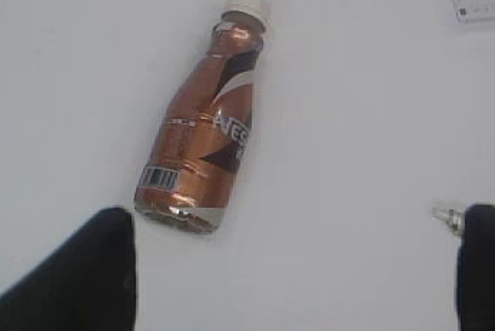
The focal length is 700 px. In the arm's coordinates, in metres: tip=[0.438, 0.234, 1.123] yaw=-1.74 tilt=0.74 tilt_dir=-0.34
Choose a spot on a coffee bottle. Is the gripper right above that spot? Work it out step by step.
Coffee bottle: at (208, 139)
Where the gripper would land: (204, 315)
Offset right in the picture ≈ -0.005 m
Offset up in the picture ≈ 0.102 m
Picture right, in the arm's axes = (cos(yaw), sin(yaw)) = (cos(-1.74), sin(-1.74)) = (-0.168, -0.986)
Picture up, in the arm's axes = (-sin(yaw), cos(yaw)) = (0.986, -0.168)
Move = offset right × picture right + offset up × picture up = -0.005 × (-0.168, -0.986) + 0.102 × (0.986, -0.168) = (0.101, -0.012) m
Goal = tip + move = (0.438, 0.234) + (0.101, -0.012) = (0.539, 0.222) m
Distance to move = √(0.101² + (-0.012)²) = 0.102 m
Lined up (within 0.02 m)? 0.102 ≥ 0.02, so no
